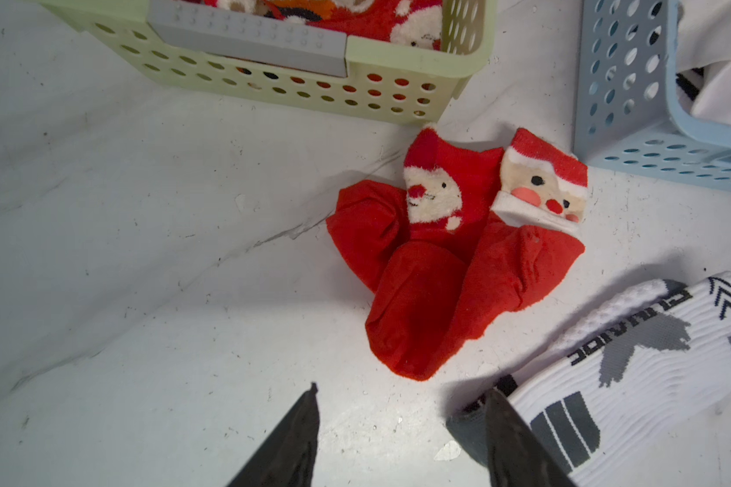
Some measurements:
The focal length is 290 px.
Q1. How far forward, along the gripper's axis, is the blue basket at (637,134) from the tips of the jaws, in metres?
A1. Close to 0.113 metres.

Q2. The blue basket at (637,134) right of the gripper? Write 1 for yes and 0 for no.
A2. 1

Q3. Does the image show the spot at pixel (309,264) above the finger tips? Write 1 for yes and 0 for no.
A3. 1.

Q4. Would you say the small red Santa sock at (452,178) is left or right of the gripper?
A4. Right!

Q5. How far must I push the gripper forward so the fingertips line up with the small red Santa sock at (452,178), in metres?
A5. Looks like 0.129 metres.

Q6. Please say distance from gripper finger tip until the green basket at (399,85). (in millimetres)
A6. About 147 millimetres from the green basket at (399,85).

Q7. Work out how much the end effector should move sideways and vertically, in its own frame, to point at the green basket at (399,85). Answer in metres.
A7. Go 0.003 metres to the left and 0.087 metres up.

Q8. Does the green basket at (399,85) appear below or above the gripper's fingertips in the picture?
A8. The green basket at (399,85) appears above the gripper's fingertips in the picture.

